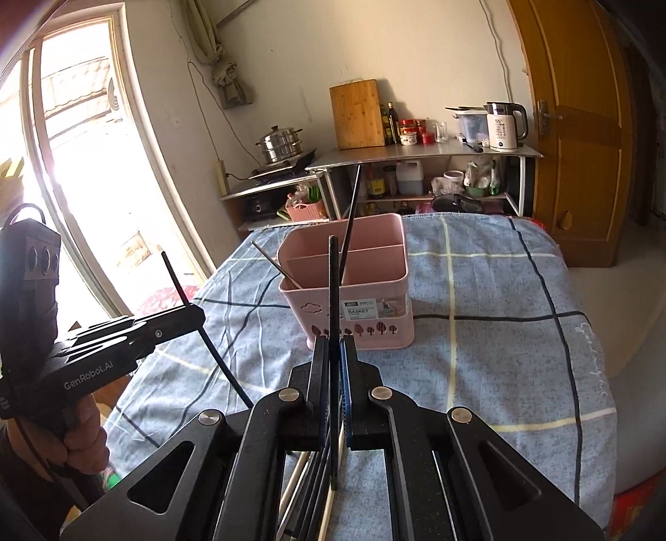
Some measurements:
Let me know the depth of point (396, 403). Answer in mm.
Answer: Approximately 72 mm
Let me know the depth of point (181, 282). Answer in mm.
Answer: Approximately 2222 mm
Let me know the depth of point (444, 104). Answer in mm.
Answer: Approximately 1155 mm
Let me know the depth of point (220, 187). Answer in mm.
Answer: Approximately 1498 mm
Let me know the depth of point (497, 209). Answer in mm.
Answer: Approximately 1222 mm
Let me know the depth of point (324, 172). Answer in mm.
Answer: Approximately 1250 mm
